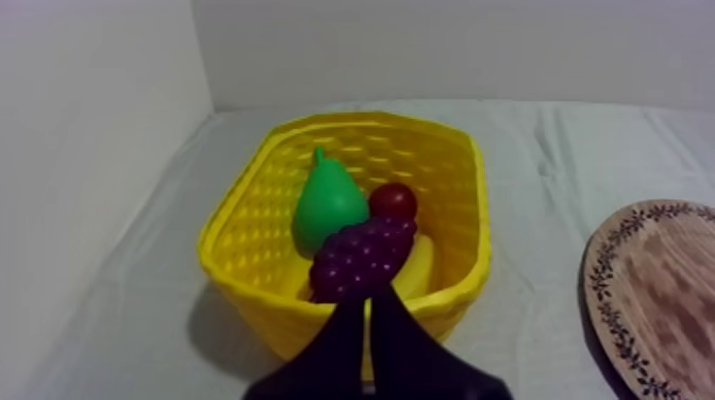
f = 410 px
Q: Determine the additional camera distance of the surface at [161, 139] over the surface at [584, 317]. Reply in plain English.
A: Taking the surface at [584, 317] as the reference, the surface at [161, 139] is farther away by 22.8 cm.
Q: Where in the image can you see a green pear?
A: [328, 207]
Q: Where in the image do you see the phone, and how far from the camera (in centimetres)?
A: I can't tell, because I don't see any phone.
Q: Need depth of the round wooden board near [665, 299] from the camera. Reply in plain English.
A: The estimated depth of the round wooden board near [665, 299] from the camera is 27.9 cm.
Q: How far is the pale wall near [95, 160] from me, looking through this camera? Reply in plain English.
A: From the viewpoint of this photo, the pale wall near [95, 160] is 39.3 cm away.
